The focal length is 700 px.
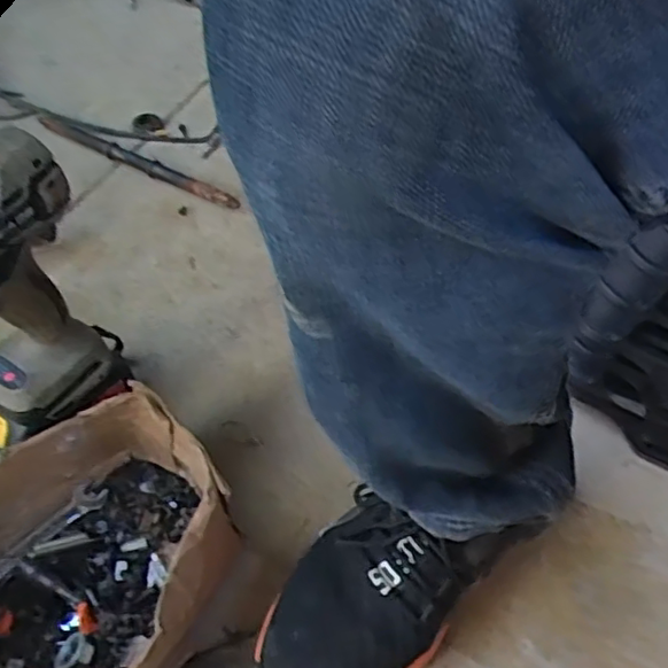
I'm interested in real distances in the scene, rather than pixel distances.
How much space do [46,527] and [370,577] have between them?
0.848ft

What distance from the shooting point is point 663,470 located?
556 millimetres

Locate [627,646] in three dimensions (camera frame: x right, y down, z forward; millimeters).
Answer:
(199, 213, 477)

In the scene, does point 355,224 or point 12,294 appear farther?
point 12,294

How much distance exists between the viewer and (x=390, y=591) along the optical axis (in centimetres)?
43.6

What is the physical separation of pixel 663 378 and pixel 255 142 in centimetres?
44.1

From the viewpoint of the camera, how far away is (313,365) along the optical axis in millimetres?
260

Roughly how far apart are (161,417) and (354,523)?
155mm

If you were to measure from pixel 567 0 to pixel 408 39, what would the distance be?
2.9cm

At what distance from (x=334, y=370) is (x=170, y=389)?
1.320ft

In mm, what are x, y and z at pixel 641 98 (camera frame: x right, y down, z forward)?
(66, -50, 150)

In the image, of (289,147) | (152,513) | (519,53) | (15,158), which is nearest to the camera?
(519,53)

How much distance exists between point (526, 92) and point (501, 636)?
44.8 centimetres

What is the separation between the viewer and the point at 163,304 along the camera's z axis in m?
0.692

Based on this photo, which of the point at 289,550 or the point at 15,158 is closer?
the point at 15,158

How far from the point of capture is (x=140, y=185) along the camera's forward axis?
79.0 centimetres

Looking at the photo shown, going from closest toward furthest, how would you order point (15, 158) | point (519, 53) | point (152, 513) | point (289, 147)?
point (519, 53), point (289, 147), point (15, 158), point (152, 513)

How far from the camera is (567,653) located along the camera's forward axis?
47.8 cm

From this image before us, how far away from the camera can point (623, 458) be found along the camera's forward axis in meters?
0.558

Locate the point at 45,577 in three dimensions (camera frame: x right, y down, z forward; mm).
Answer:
(-203, 171, 492)

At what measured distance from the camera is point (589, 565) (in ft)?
1.694

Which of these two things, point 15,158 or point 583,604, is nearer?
point 15,158

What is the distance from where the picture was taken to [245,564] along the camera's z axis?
528 mm
